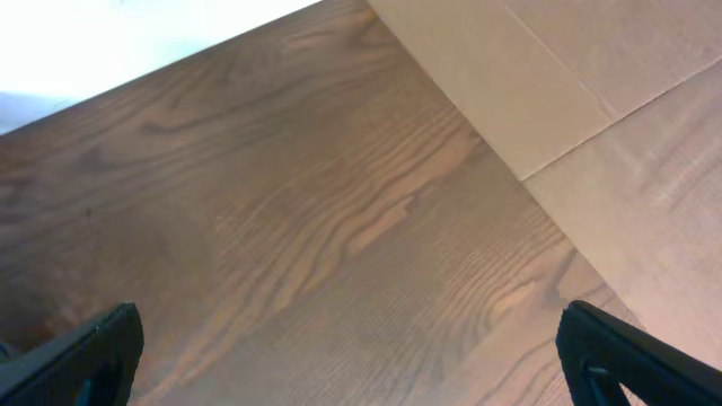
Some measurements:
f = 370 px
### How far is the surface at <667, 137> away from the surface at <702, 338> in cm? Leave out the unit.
32.1

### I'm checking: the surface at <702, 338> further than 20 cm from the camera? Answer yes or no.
yes

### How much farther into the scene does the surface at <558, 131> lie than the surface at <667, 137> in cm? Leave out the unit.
8.2

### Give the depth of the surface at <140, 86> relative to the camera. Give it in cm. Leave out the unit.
47.4

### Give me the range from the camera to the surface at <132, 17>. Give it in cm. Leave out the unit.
40.3

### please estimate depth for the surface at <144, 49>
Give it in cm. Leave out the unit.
44.8

